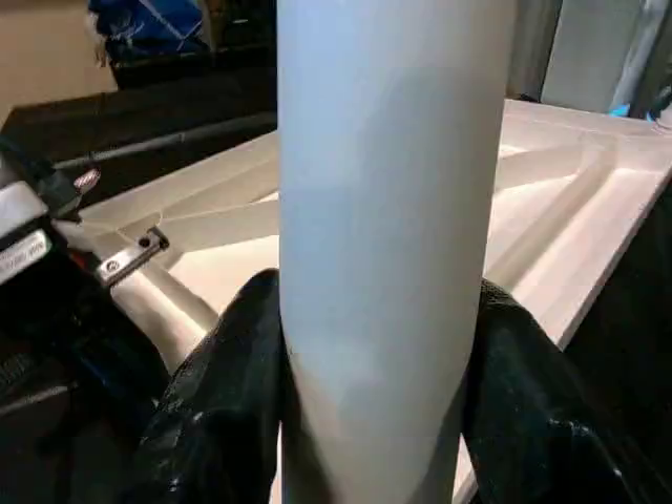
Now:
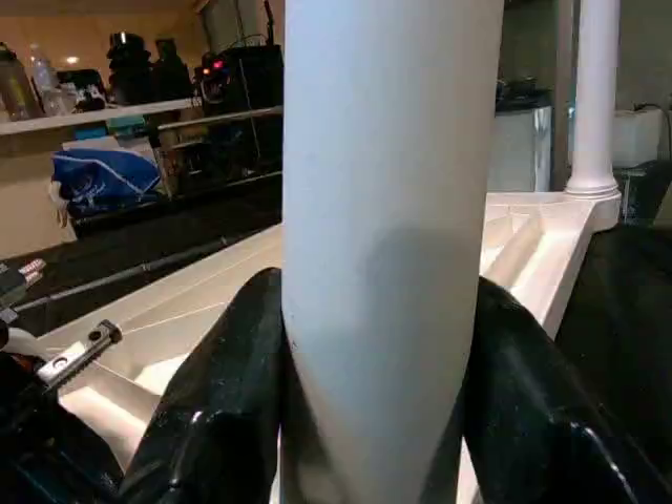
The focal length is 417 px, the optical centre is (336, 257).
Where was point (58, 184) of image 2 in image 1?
[95, 16]
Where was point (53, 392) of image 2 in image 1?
[106, 290]
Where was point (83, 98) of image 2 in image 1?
out of view
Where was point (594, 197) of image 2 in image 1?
out of view
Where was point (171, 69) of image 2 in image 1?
out of view
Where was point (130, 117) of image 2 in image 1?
out of view
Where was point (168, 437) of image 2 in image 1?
on the gripper
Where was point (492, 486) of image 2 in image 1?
on the gripper
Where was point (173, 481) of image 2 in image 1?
on the gripper
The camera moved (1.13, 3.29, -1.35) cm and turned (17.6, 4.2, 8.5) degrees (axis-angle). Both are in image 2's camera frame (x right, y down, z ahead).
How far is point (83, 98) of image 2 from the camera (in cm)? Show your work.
In image 1: out of view, so can't triangulate
Depth by eye ≈ 161.4 cm
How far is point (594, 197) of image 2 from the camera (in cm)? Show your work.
In image 1: out of view, so can't triangulate
Depth by eye ≈ 44.6 cm
